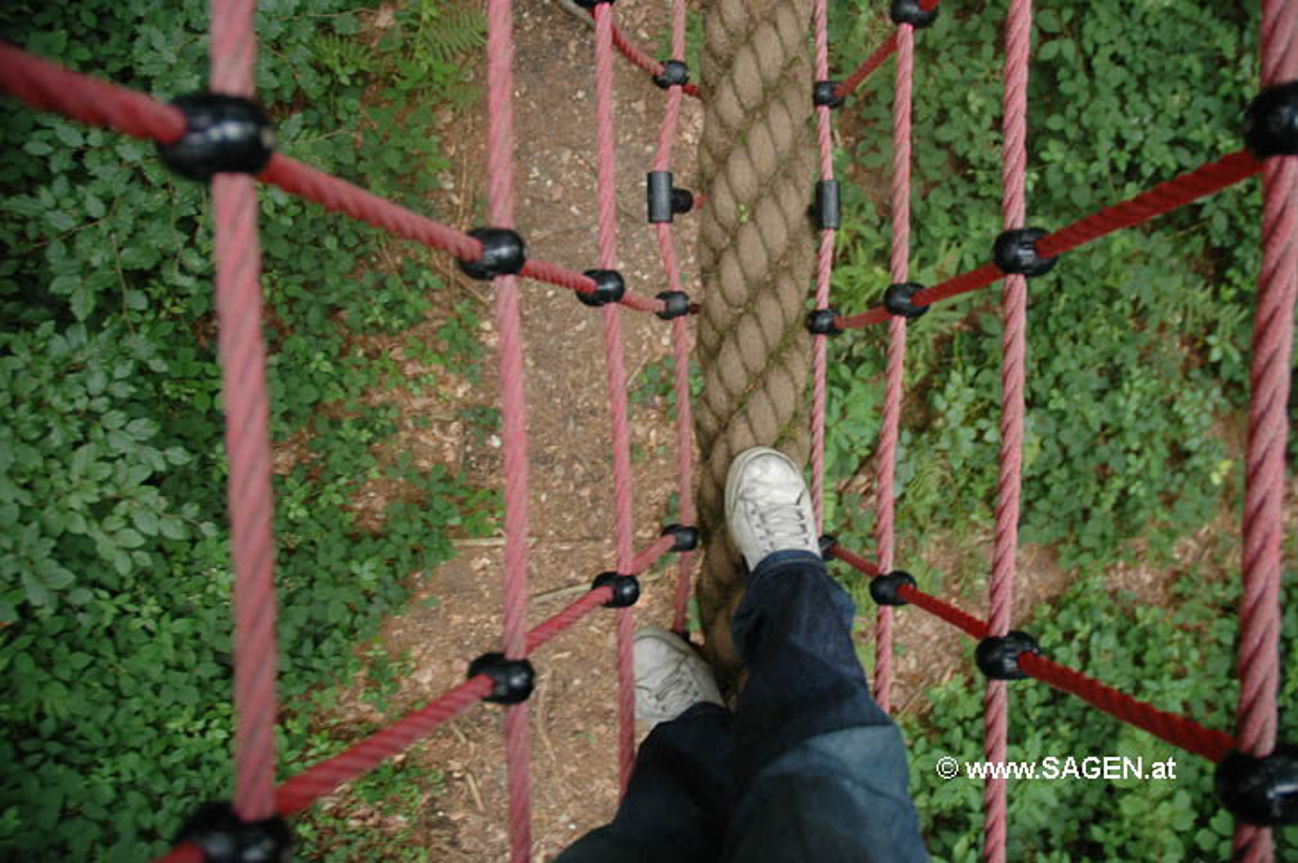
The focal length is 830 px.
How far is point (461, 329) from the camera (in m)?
1.53
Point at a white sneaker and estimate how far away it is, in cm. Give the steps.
Position in the image: (768, 506)
Endpoints: (752, 448), (781, 551)
Apparent span = √((781 - 752)² + (551 - 448)²) = 107 px
Real span ≈ 13.7 cm
Depth = focal length × real span / apparent span = 830 × 13.7 / 107 = 106.3 cm
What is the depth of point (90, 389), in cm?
101.3
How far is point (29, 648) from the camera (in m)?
1.18
